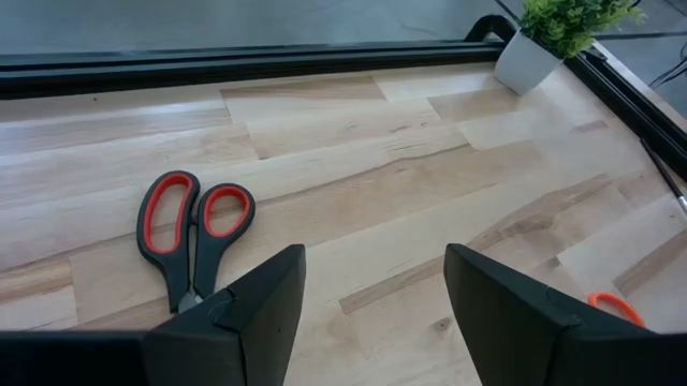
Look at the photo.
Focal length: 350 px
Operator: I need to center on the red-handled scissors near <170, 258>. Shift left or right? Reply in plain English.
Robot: From what I can see, left.
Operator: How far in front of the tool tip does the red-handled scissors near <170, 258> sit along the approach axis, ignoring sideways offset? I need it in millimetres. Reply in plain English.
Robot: About 97 millimetres.
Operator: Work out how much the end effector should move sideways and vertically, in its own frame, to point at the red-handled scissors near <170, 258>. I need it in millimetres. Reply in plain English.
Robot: Shift 123 millimetres to the left and 58 millimetres down.
